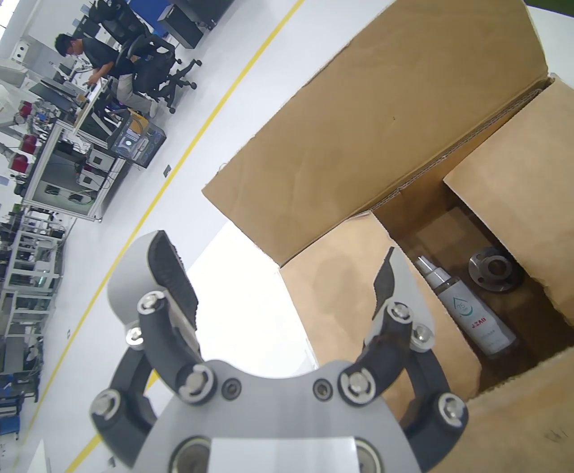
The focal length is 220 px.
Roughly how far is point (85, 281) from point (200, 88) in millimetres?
2878

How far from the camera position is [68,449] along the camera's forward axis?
203.7 centimetres

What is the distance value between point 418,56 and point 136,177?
3125mm

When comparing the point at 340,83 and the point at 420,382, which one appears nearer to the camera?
the point at 420,382

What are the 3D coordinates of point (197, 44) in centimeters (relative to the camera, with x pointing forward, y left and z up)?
(263.7, 106.8, 252.2)

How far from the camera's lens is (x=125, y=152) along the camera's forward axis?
7.472 feet

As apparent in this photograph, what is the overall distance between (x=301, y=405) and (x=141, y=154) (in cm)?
293.6

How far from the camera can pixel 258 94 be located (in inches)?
64.59

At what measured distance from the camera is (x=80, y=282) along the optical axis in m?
2.879

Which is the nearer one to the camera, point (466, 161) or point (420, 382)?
point (420, 382)

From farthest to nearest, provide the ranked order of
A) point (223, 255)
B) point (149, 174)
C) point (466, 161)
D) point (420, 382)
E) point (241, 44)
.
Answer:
point (149, 174) > point (241, 44) > point (223, 255) > point (466, 161) > point (420, 382)

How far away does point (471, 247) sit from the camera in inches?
10.71

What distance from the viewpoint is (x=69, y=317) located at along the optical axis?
2.857 meters

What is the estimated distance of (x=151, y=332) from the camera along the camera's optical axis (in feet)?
0.226

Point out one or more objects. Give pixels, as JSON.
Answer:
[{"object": "metal ring", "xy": [494, 268]}, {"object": "spray bottle", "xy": [466, 308]}]

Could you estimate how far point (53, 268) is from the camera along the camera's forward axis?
3.499 meters

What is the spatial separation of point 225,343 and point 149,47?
2906 mm

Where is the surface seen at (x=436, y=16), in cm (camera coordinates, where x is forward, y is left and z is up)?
(11.9, -10.0, 14.1)
